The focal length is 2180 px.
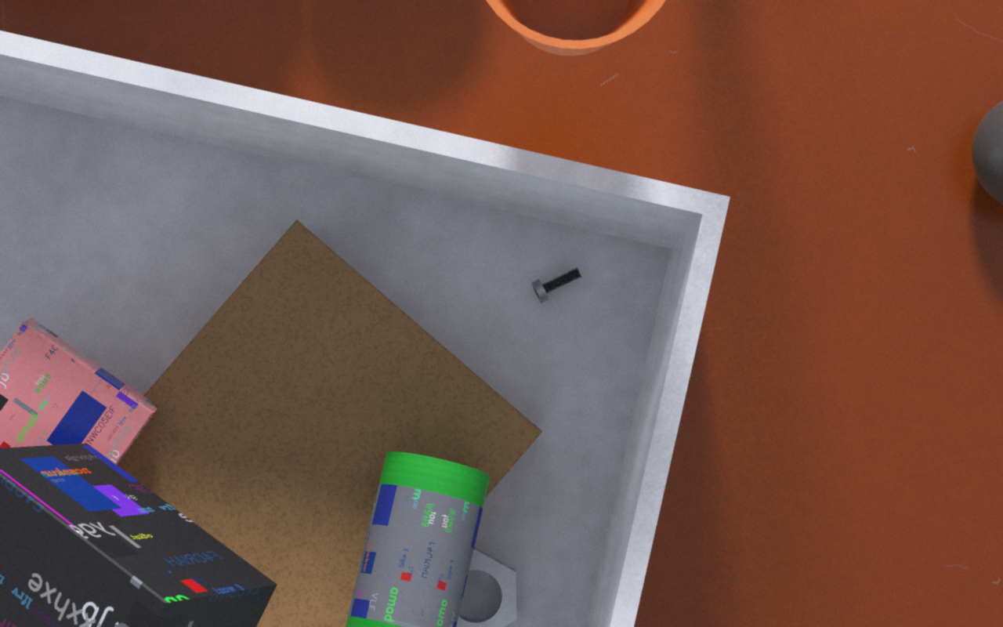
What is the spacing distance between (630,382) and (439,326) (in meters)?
0.097

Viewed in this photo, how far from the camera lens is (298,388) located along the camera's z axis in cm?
101.7

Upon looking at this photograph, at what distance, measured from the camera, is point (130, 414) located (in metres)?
0.985

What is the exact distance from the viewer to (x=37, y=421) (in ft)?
3.220

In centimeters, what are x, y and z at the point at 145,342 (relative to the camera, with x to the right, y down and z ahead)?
(-17.4, 1.4, 106.2)

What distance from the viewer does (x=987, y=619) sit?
1057mm

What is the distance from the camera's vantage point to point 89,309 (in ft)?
3.488

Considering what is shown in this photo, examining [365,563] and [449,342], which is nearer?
[365,563]

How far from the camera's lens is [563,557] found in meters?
1.056

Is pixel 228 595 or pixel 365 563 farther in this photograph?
pixel 365 563

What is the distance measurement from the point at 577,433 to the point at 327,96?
206 millimetres

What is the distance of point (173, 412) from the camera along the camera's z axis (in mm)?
1016

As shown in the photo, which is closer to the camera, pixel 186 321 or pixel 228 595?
pixel 228 595

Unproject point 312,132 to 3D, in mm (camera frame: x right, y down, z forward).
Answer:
(-81, -77, 927)

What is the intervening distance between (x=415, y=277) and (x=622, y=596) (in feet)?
0.780

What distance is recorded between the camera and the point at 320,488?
39.92 inches

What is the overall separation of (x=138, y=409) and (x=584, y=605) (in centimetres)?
23.7
